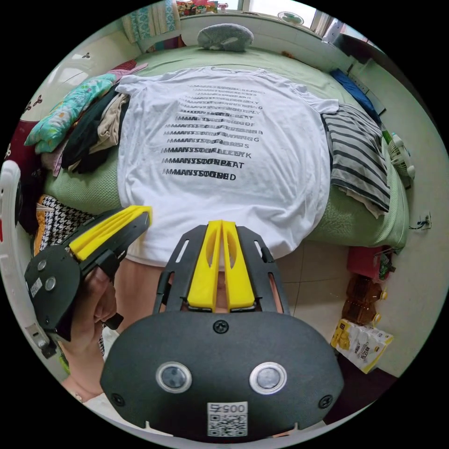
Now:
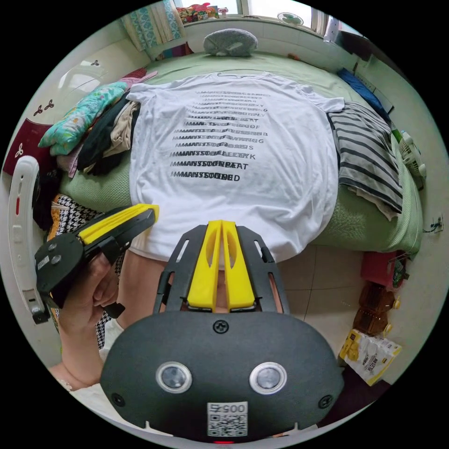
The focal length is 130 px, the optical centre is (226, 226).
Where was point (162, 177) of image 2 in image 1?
[153, 174]
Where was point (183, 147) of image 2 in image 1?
[175, 142]
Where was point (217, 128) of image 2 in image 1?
[211, 124]
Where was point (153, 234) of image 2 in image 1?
[149, 239]
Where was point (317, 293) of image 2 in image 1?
[306, 286]
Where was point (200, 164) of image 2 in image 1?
[194, 161]
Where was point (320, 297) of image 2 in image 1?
[309, 289]
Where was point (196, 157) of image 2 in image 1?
[190, 154]
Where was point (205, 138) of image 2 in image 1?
[199, 134]
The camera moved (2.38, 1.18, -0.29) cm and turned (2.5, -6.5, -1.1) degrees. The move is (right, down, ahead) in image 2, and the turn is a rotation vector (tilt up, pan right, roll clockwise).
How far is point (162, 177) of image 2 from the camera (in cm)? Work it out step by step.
In image 1: (153, 174)
Lens distortion: too large to triangulate
Depth ≈ 30.3 cm
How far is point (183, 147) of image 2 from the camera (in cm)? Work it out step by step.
In image 1: (175, 142)
Lens distortion: too large to triangulate
Depth ≈ 30.2 cm
